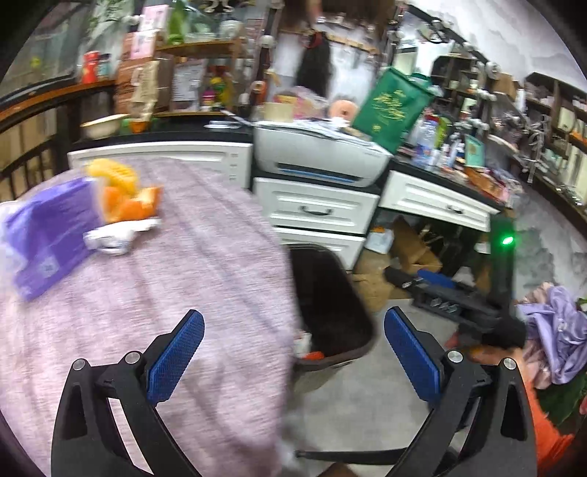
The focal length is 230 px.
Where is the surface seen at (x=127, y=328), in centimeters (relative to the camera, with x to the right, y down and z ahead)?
(-14.1, 6.9, 14.3)

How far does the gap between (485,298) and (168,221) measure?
367 mm

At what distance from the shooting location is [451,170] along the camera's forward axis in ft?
2.885

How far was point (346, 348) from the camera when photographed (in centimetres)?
47.3

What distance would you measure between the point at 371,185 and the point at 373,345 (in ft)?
1.892

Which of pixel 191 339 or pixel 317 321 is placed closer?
pixel 191 339

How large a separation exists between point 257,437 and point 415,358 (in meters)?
0.111

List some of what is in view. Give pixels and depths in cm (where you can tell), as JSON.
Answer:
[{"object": "purple packet", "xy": [44, 235]}, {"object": "dark brown trash bin", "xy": [330, 305], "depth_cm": 54.7}, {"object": "crumpled white wrapper", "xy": [114, 237], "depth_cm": 18.4}, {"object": "round counter", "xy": [154, 294], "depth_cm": 17.7}]

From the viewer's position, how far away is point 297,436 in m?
0.583

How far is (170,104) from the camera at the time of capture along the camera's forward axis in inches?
26.64

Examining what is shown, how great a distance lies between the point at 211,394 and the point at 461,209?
3.578ft

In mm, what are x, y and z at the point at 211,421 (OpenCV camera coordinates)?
(-55, 115, 108)

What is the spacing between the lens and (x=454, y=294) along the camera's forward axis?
0.149 meters

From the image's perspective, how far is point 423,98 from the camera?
0.566m

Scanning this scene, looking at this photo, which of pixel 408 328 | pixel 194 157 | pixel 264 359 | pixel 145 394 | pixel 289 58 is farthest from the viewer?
pixel 289 58

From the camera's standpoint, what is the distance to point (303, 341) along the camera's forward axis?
1.870 feet

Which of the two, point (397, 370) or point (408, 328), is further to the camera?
point (397, 370)

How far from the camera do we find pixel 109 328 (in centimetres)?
13.6
